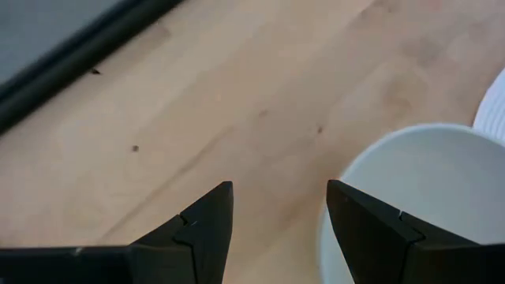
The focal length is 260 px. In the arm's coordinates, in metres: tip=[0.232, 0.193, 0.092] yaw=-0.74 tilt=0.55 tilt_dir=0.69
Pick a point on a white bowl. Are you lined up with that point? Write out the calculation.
White bowl: pixel (437, 184)
Going straight down, the gripper lands at: (257, 191)
Gap right in the picture ≈ 0.135 m
Gap up in the picture ≈ 0.004 m
Picture right, in the arm's axes = (cos(yaw), sin(yaw)) = (cos(-0.74), sin(-0.74)) = (0.738, -0.674)
Picture up, in the arm's axes = (-sin(yaw), cos(yaw)) = (0.674, 0.738)
Move = gap right × picture right + gap up × picture up = 0.135 × (0.738, -0.674) + 0.004 × (0.674, 0.738) = (0.102, -0.088) m
Target = tip + move = (0.232, 0.193) + (0.102, -0.088) = (0.334, 0.105) m
Distance to move = √(0.102² + (-0.088)²) = 0.135 m
Lined up (within 0.02 m)? 0.135 ≥ 0.02, so no
